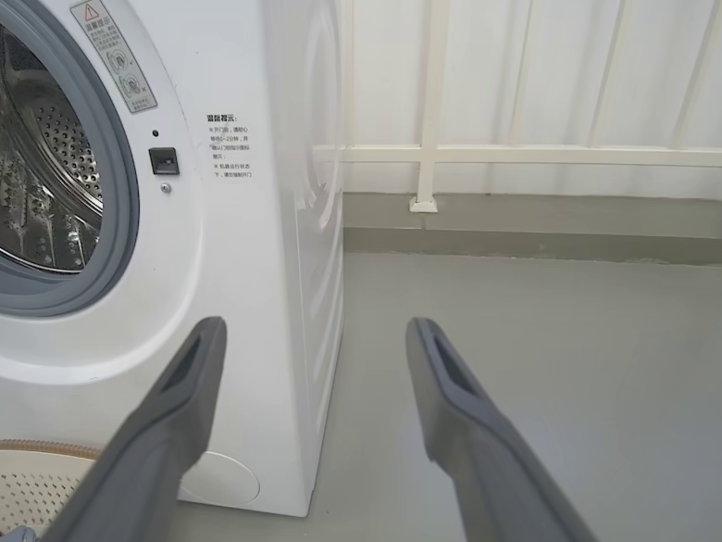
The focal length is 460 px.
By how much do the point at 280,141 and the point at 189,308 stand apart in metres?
0.165

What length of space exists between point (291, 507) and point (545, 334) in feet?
1.875

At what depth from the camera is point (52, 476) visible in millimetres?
490

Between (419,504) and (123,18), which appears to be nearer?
(123,18)

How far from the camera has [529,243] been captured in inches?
44.94

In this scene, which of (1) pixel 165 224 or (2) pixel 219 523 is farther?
(2) pixel 219 523

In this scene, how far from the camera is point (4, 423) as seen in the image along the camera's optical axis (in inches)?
19.48

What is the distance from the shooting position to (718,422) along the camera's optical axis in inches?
27.93

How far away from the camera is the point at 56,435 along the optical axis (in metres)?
0.492

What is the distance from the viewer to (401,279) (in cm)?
105.5

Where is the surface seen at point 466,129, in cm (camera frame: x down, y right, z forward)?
(-35.1, 25.6, 117.1)

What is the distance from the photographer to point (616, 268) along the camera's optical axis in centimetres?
110.8

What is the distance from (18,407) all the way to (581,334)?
880 mm

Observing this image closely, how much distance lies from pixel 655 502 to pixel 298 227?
0.548m

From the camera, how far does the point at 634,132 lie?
3.676 feet

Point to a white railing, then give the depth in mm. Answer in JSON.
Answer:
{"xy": [589, 155], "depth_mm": 1097}

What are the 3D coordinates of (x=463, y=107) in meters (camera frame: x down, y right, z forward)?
(-0.398, 0.243, 1.146)
